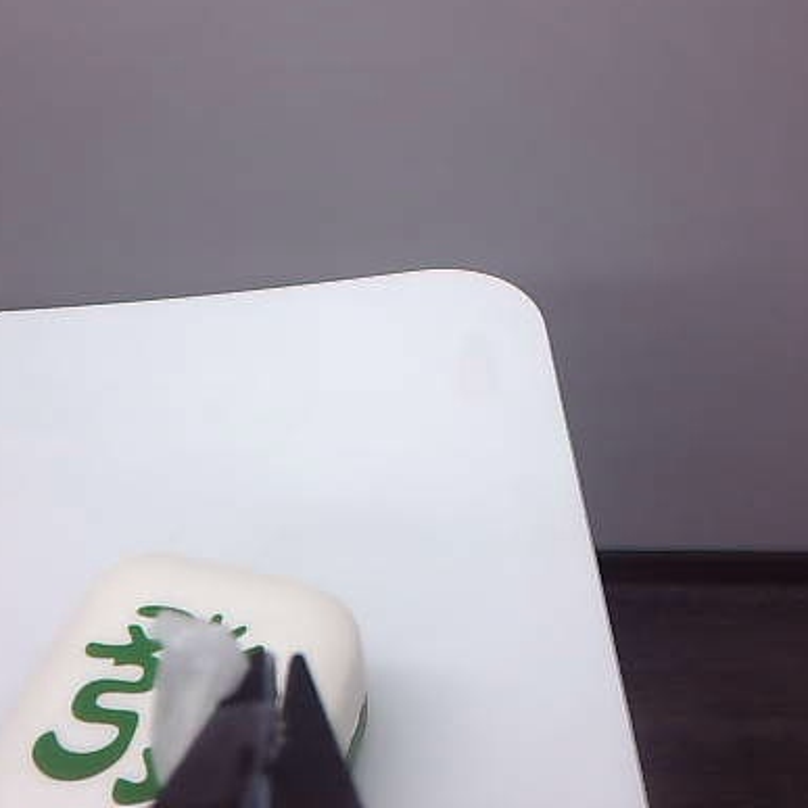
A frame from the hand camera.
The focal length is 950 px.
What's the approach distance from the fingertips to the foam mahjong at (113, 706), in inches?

~3.6 in.

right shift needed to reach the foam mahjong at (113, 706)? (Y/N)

N.

